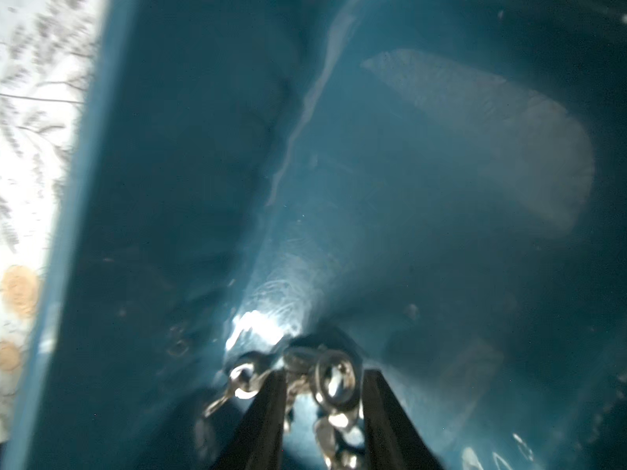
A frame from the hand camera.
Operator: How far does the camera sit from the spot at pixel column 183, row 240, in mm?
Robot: 78 millimetres.
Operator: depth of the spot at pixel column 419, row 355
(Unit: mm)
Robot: 101 millimetres or so.
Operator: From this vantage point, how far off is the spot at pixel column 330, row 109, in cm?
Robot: About 9.9 centimetres.
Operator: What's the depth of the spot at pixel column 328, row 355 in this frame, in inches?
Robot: 4.1 inches.
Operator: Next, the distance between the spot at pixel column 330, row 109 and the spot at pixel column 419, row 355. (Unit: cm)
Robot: 9.4 centimetres
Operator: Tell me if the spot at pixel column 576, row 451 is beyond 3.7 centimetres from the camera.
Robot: Yes
